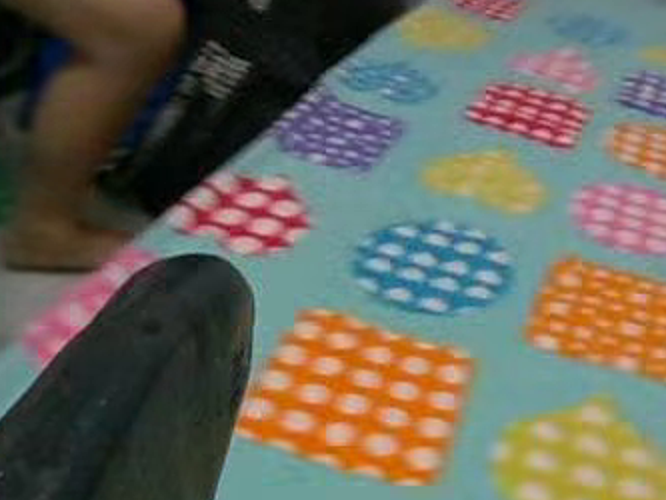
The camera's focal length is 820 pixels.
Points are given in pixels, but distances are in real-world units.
What distance separates the spot at (377, 157) from the spot at (343, 489)?
Answer:
40.7 cm
What distance separates the spot at (575, 275) from the spot at (459, 17)?
Answer:
58.5 cm
What distance separates the spot at (475, 349) from the spot at (491, 199)?
Answer:
21.7 cm
Depth estimate for the spot at (343, 489), please.
Answer:
47.5 cm
